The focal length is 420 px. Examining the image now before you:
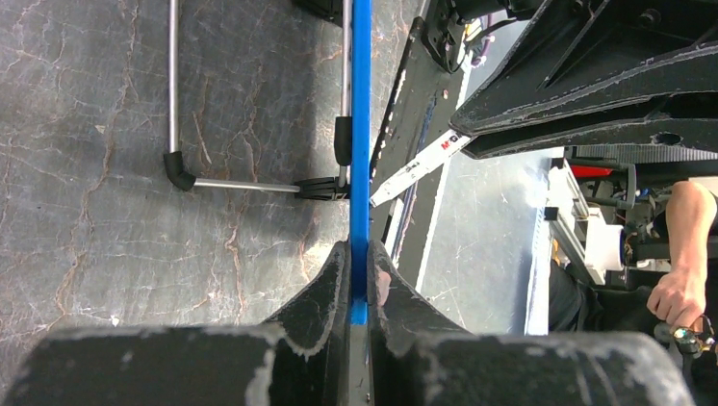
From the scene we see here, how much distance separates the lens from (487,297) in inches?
23.67

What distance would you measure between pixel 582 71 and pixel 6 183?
26.0cm

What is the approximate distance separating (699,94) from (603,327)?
3.510 feet

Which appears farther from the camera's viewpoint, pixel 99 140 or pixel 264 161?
pixel 264 161

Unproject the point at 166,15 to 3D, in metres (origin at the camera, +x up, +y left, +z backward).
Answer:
(0.115, 0.118, -0.253)

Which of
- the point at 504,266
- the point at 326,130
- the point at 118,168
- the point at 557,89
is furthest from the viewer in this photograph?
the point at 504,266

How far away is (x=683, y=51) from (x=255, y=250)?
26.2 cm

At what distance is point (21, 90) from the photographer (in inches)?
7.88

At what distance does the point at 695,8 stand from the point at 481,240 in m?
0.47

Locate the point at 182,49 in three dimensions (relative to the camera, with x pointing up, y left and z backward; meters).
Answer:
(0.097, 0.111, -0.261)

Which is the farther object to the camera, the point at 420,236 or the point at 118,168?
the point at 420,236

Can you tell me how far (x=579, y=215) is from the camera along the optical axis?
0.97 meters

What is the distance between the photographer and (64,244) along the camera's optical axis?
0.699ft

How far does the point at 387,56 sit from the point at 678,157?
12.370 ft

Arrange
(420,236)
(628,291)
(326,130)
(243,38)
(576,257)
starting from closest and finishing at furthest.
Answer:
1. (243,38)
2. (326,130)
3. (420,236)
4. (576,257)
5. (628,291)

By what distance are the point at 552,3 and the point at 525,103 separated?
4.8 centimetres

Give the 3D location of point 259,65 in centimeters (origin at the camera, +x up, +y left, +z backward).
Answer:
(10.1, 7.3, -30.5)

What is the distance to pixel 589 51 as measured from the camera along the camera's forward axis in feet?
0.54

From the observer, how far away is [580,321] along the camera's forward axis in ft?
3.52

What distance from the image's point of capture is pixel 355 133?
0.14 meters

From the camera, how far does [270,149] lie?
313 mm

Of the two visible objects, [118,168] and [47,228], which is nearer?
[47,228]

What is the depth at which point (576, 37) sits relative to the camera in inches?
6.87
